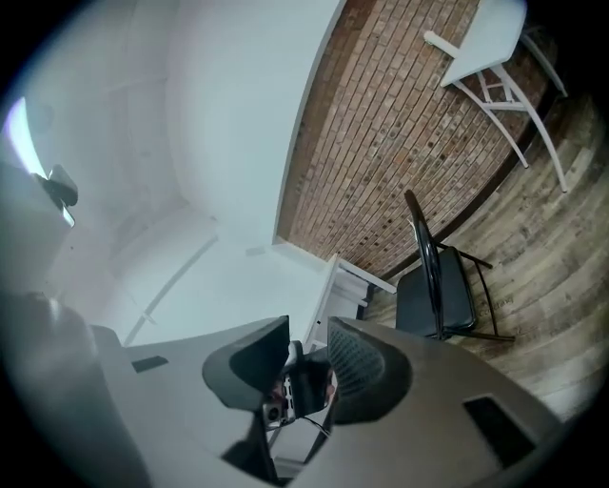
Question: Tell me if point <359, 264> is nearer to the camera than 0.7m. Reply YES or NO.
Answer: NO.

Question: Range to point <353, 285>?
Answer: Approx. 1.62m.

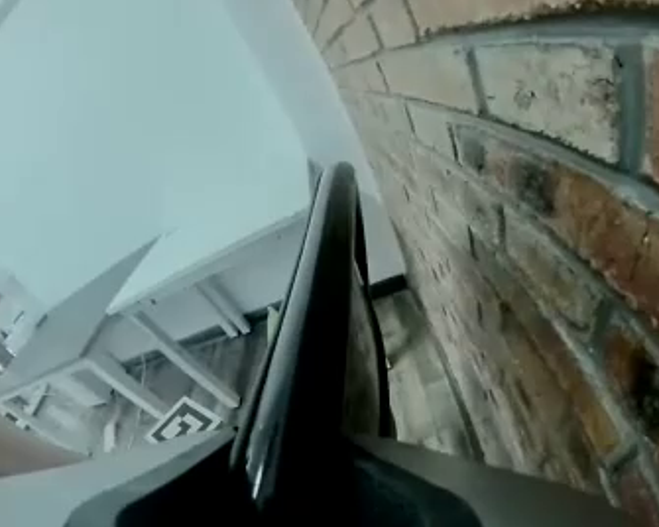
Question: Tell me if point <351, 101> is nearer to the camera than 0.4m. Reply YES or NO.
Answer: NO.

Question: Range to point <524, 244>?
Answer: Approx. 0.20m.

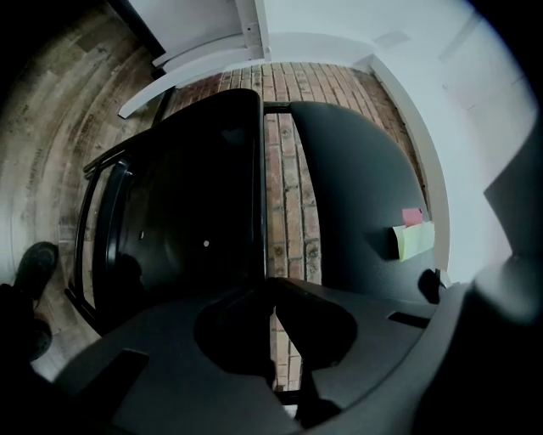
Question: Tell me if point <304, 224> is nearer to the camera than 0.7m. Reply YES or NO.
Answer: YES.

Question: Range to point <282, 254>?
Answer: Approx. 0.41m.

